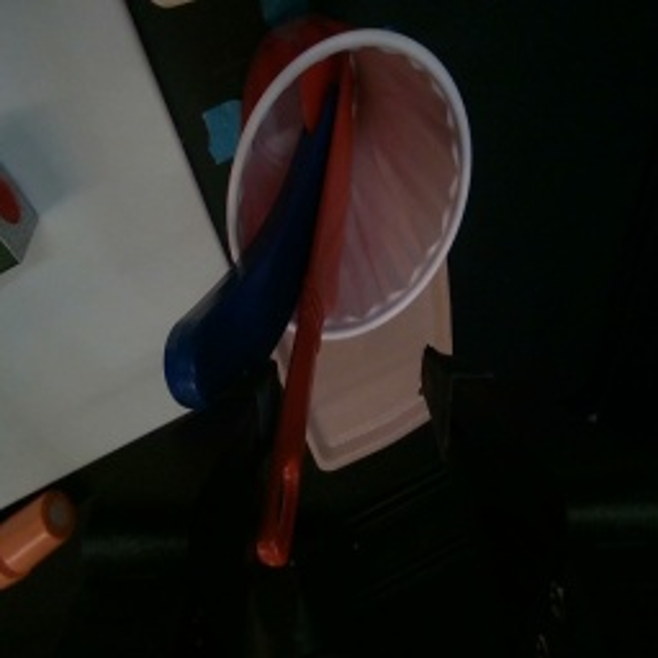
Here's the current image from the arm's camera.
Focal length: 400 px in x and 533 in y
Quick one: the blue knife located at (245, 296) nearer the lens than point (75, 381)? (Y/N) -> Y
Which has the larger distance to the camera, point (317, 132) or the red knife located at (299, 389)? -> Point (317, 132)
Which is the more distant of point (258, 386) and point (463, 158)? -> Point (463, 158)
